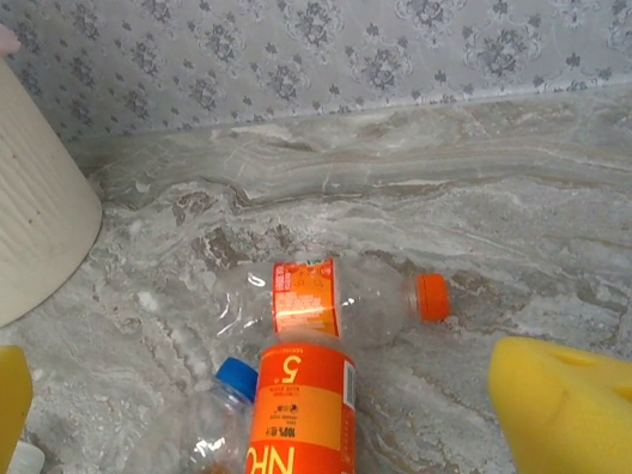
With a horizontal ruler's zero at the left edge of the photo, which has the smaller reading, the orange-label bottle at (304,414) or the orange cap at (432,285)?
the orange-label bottle

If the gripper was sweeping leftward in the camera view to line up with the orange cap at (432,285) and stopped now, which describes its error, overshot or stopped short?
overshot

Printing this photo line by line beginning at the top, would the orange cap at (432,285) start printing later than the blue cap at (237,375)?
no

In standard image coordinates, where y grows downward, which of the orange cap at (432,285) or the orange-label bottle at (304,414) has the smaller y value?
the orange cap

